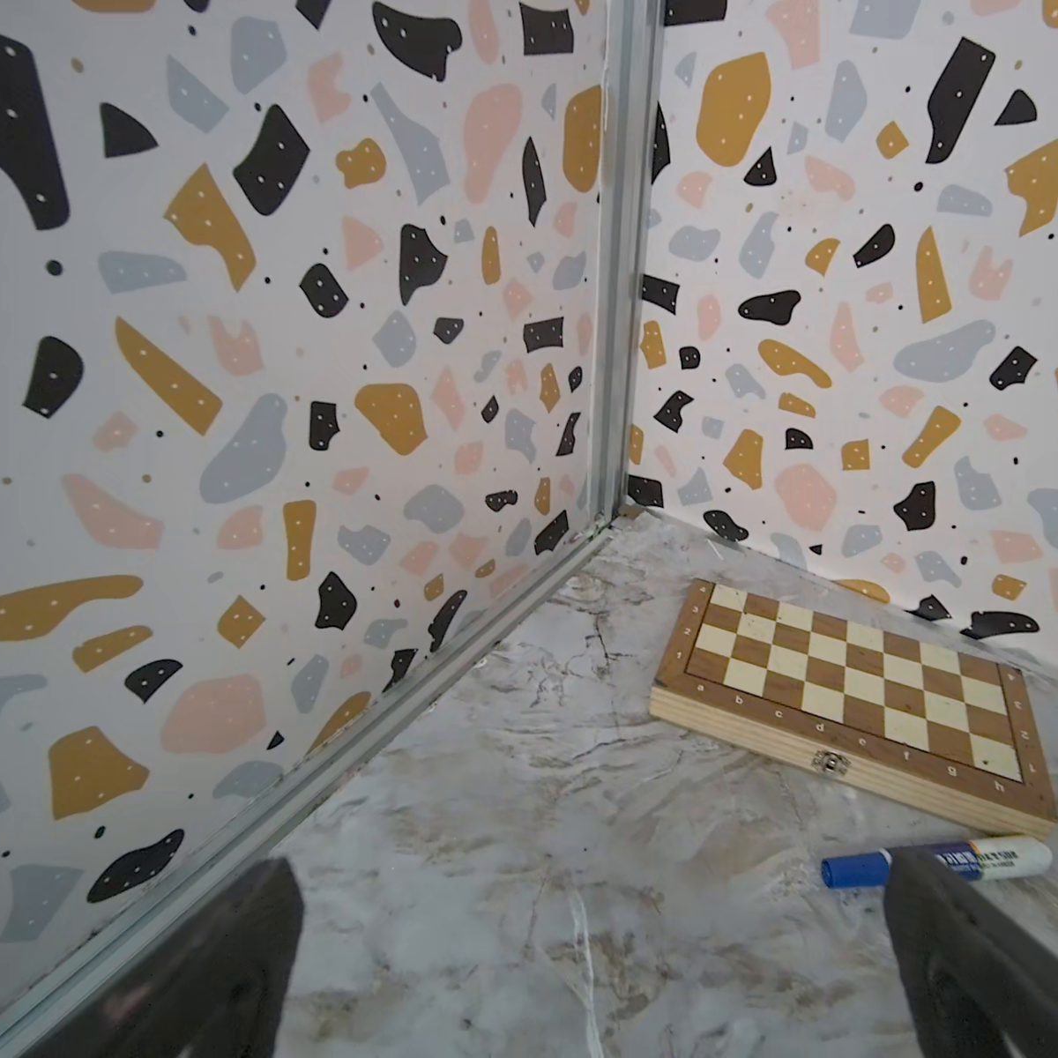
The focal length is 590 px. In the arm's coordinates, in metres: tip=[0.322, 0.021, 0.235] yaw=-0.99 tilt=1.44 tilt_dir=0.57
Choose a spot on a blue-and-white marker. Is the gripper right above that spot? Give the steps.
Blue-and-white marker: at (1002, 860)
Where the gripper would land: below the picture
Error right in the picture ≈ 0.239 m
Error up in the picture ≈ 0.128 m
Picture right, in the arm's axes = (cos(yaw), sin(yaw)) = (cos(-0.99), sin(-0.99)) = (0.549, -0.836)
Picture up, in the arm's axes = (-sin(yaw), cos(yaw)) = (0.836, 0.549)
Move = error right × picture right + error up × picture up = 0.239 × (0.549, -0.836) + 0.128 × (0.836, 0.549) = (0.238, -0.130) m
New position = tip + move = (0.322, 0.021) + (0.238, -0.130) = (0.560, -0.109) m
Distance to move = √(0.238² + (-0.130)²) = 0.271 m
Lined up (within 0.02 m)? 0.271 ≥ 0.02, so no
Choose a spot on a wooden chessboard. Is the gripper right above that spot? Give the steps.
Wooden chessboard: at (850, 696)
Where the gripper would land: below the picture
Error right in the picture ≈ 0.184 m
Error up in the picture ≈ 0.222 m
Picture right, in the arm's axes = (cos(yaw), sin(yaw)) = (cos(-0.99), sin(-0.99)) = (0.549, -0.836)
Picture up, in the arm's axes = (-sin(yaw), cos(yaw)) = (0.836, 0.549)
Move = error right × picture right + error up × picture up = 0.184 × (0.549, -0.836) + 0.222 × (0.836, 0.549) = (0.287, -0.032) m
New position = tip + move = (0.322, 0.021) + (0.287, -0.032) = (0.609, -0.011) m
Distance to move = √(0.287² + (-0.032)²) = 0.289 m
Lined up (within 0.02 m)? 0.289 ≥ 0.02, so no
